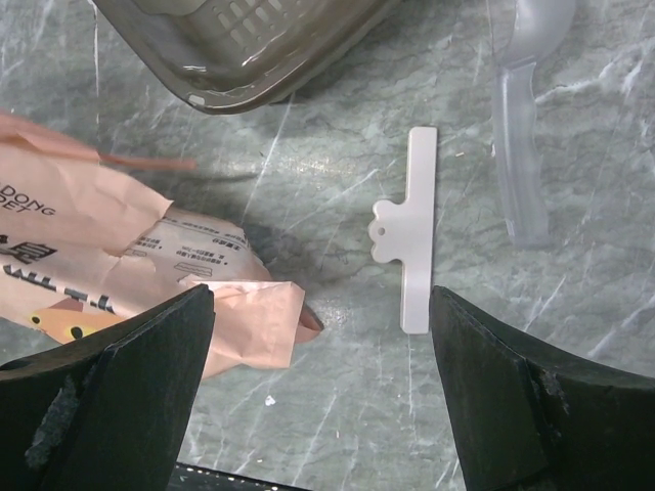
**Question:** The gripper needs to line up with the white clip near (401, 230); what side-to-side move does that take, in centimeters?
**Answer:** 5.3 centimeters to the right to line up with the white clip near (401, 230).

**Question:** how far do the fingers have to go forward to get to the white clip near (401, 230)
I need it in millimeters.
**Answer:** Close to 115 millimeters.

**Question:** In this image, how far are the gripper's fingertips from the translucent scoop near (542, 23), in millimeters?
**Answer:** 248 millimeters in a straight line.

